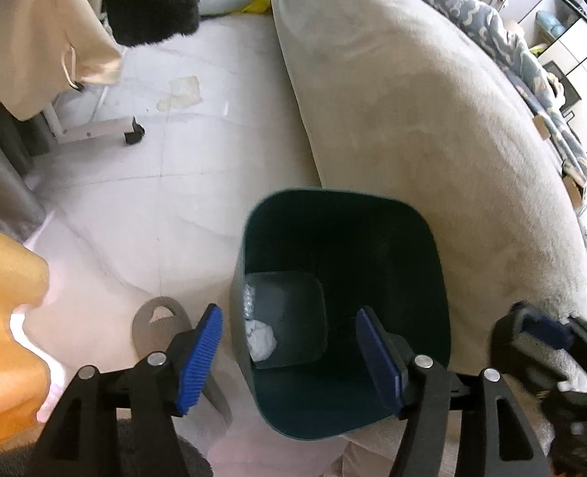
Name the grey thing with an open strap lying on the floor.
A slipper
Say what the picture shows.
A robot gripper is held over a dark green bin with a little litter in it, standing on a pale tiled floor.
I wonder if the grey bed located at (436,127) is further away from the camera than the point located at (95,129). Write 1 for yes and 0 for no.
0
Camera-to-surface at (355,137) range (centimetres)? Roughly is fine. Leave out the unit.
37
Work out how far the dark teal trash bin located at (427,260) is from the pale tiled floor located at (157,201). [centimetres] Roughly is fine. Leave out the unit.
48
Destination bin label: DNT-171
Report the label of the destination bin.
The destination bin is labelled DNT-171.
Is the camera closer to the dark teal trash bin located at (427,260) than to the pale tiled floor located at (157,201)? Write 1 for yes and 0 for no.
1
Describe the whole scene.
A dark, nearly empty bin stands on a pale tiled floor against a large beige fabric-covered piece of furniture, with the black and blue fingers of a gripper above it. A grey slipper lies to the left of the bin, near something bright orange at the edge of the view. Further back there is a caster on a pale metal leg, with tan and black cloth above it.
